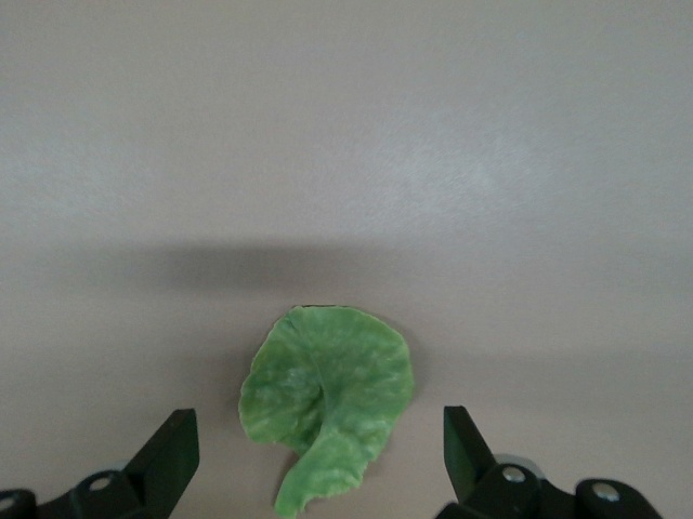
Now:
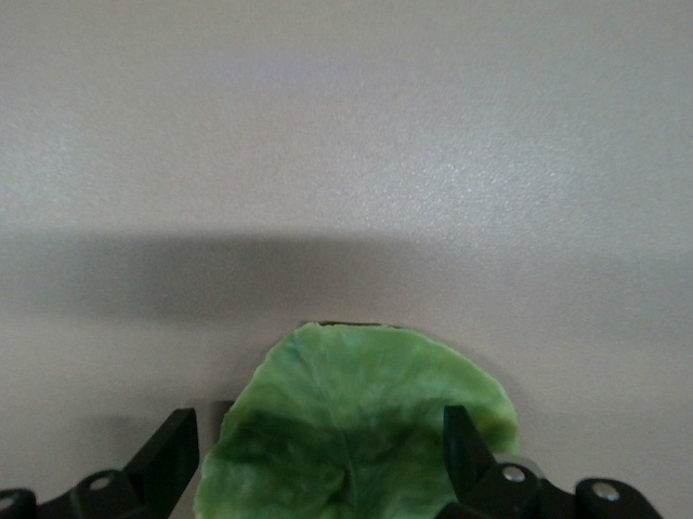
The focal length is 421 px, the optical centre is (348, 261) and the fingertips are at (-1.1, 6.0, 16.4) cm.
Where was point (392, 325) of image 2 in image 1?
[341, 306]
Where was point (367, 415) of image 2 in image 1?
[331, 356]
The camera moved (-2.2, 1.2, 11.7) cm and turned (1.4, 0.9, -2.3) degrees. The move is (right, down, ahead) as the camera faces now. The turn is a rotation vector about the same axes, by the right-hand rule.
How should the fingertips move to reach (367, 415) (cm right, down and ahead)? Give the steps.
In image 1: (331, 356)
Lens distortion: small
With the camera's turn undone = (331, 356) rotated by (-1.4, -0.9, 2.3) degrees = (320, 366)
Disparity in y = 366 − 415 = -49 px
Pixels from centre = 366 − 261 = 105 px
Depth = (focal length × move down − pixels from centre × move ahead) ÷ disparity = (421 × 1.2 − 105 × 11.7) ÷ (-49) = (505.2 − 1228.5) ÷ (-49) = -723.3 ÷ (-49) = 14.8 cm
Right of the camera = (x − centre x) × depth ÷ focal length = (367 − 348) × 14.8 ÷ 421 = 0.7 cm
Down from the camera = (y − centre y) × depth ÷ focal length = (415 − 261) × 14.8 ÷ 421 = 5.4 cm
Offset = (right, down, depth) − fingertips = (0.7, 5.4, 14.8) − (-1.1, 6.0, 16.4) = (1.8, -0.6, -1.6) cm
Is that point where the fingertips would close? yes
